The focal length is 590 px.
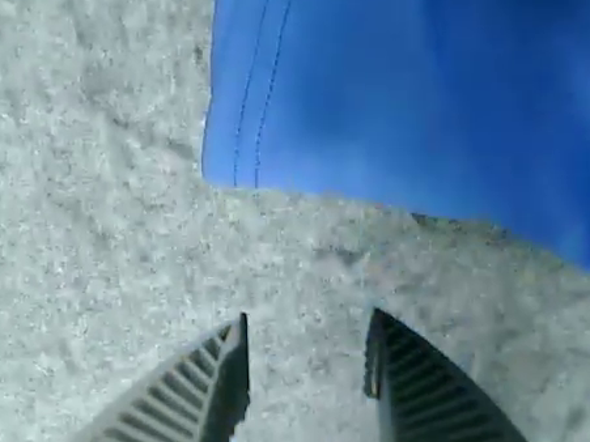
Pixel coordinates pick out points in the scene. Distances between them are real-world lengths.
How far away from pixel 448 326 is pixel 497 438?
131 mm

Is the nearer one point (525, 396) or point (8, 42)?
point (8, 42)

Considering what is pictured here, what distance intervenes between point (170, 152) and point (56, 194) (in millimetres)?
42

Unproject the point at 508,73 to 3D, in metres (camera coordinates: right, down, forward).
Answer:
(0.069, -0.047, 0.192)

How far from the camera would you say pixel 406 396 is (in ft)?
0.333

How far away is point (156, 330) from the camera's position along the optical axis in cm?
21.6

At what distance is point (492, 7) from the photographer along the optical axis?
0.188 m

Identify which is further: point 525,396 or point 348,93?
point 525,396

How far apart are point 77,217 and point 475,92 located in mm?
140

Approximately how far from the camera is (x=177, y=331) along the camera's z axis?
8.51 inches

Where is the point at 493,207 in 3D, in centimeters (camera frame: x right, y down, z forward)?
(6.7, -0.5, 19.8)

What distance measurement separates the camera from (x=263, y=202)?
20.4 cm

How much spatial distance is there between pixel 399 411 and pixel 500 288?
130mm

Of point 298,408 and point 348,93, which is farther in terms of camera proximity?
point 298,408

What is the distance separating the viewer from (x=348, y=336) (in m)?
0.217

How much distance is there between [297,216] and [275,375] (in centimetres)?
6.2

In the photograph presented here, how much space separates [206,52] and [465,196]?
0.096 m

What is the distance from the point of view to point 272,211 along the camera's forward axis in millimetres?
205

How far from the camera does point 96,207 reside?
20.4 cm

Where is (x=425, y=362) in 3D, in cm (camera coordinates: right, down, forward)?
(2.5, 2.7, 11.2)

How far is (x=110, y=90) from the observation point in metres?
0.194
